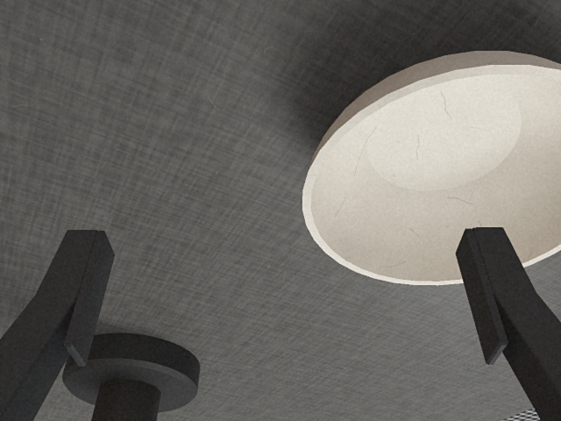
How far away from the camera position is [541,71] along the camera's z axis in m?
0.137

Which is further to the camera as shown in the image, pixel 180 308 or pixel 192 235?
pixel 180 308

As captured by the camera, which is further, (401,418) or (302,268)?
(401,418)

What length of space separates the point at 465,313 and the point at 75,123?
0.234 meters

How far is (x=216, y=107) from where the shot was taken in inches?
7.52

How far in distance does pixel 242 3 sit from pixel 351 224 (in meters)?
0.095

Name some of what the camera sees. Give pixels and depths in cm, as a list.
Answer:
- bowl [441, 167]: 20.7 cm

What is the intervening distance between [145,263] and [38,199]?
0.063 metres

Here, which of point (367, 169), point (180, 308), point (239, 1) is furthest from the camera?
point (180, 308)

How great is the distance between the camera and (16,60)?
177 millimetres

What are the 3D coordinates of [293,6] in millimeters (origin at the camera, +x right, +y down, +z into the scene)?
(4, -64, 161)

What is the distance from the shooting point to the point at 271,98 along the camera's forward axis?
18.8 centimetres

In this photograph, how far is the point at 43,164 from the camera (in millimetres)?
215

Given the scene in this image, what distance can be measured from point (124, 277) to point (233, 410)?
0.665ft

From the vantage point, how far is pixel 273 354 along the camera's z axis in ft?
1.142

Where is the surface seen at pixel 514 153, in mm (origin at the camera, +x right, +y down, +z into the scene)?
(91, -22, 199)

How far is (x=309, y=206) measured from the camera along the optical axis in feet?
0.590

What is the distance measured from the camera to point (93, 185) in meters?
0.224
